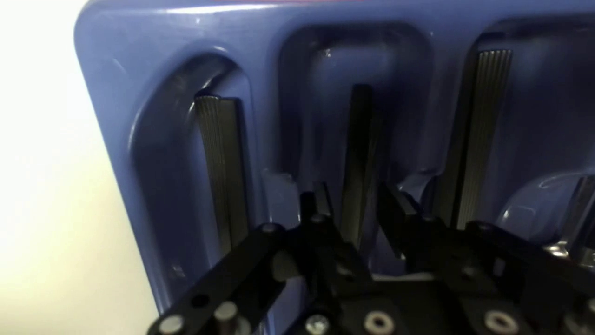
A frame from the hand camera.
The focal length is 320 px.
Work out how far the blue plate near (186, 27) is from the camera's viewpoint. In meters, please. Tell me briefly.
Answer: Somewhere near 0.122 m.
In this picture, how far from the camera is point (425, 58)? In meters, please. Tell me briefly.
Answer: Somewhere near 0.130 m.
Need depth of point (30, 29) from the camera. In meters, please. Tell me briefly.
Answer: Around 0.167 m.
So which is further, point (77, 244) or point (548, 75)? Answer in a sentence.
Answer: Point (77, 244) is deeper.
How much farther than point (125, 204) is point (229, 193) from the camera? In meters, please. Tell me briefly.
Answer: 0.036 m farther.
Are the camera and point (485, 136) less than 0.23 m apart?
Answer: Yep
